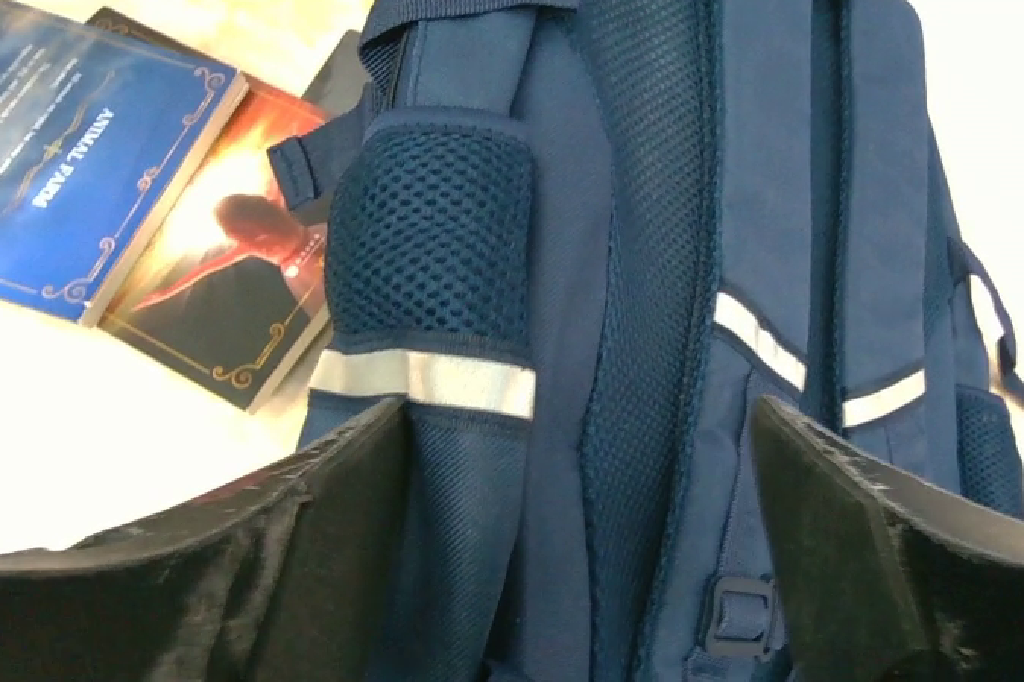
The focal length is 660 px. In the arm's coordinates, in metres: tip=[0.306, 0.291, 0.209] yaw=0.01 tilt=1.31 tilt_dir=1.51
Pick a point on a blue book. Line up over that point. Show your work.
Blue book: at (94, 111)
Spot straight below the gripper: (490, 525)
Offset right in the picture ≈ -0.208 m
Offset up in the picture ≈ 0.180 m
Picture right, in the arm's axes = (cos(yaw), sin(yaw)) = (cos(0.01), sin(0.01)) = (1.000, 0.010)
Picture up, in the arm's axes = (-sin(yaw), cos(yaw)) = (-0.010, 1.000)
Move = offset right × picture right + offset up × picture up = -0.208 × (1.000, 0.010) + 0.180 × (-0.010, 1.000) = (-0.210, 0.178) m
Goal = tip + move = (0.306, 0.291) + (-0.210, 0.178) = (0.096, 0.469) m
Distance to move = √((-0.210)² + 0.178²) = 0.275 m
Lined up to begin with (within 0.02 m)? 0.275 ≥ 0.02, so no
